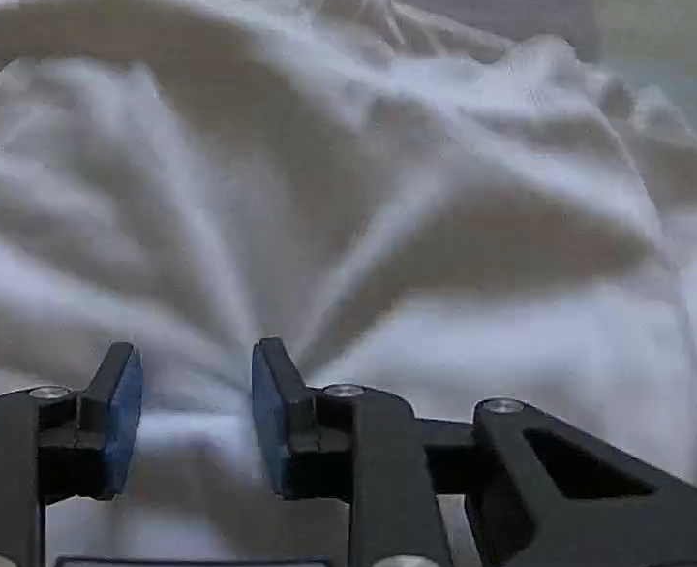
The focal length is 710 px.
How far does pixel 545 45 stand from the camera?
0.243m

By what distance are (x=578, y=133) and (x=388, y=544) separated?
0.485 ft

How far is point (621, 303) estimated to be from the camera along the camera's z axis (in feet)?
0.502

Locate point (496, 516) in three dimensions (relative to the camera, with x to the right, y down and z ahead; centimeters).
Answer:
(1.8, 2.7, 8.0)

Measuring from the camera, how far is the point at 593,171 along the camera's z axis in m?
0.179

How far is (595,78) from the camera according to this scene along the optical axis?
0.214m

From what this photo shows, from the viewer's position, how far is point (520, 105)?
194 millimetres

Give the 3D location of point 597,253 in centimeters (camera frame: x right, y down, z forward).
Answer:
(5.8, -0.6, 16.1)

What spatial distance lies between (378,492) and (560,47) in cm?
21.2

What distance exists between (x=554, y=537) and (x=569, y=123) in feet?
0.470

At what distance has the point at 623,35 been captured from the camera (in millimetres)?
257

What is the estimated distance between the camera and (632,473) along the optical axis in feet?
0.255

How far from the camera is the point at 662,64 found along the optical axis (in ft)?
0.807

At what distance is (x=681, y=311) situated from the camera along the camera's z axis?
15.3cm

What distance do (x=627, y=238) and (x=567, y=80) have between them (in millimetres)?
67

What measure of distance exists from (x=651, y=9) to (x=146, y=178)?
223mm

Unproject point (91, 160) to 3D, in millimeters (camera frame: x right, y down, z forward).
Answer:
(-67, -32, 178)
